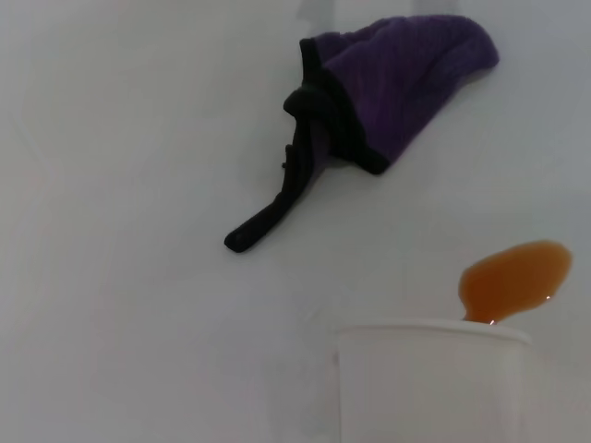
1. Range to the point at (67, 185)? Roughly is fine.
387 mm
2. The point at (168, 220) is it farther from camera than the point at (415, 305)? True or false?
true
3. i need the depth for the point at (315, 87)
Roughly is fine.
274 mm
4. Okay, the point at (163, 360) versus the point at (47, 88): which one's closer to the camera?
the point at (163, 360)
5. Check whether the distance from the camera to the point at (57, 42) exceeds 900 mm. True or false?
false
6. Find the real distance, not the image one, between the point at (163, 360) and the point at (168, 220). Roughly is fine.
86 mm
